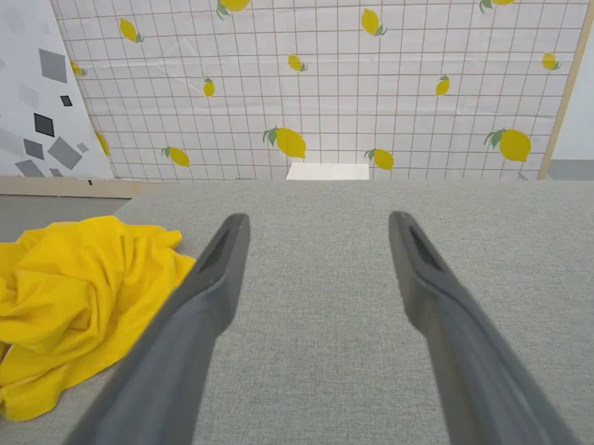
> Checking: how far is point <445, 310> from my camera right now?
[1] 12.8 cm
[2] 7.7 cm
[2] 7.7 cm
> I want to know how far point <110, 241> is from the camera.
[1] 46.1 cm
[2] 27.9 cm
[2] 27.9 cm
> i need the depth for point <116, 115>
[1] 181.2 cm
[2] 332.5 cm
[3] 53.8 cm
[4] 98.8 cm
[4] 98.8 cm
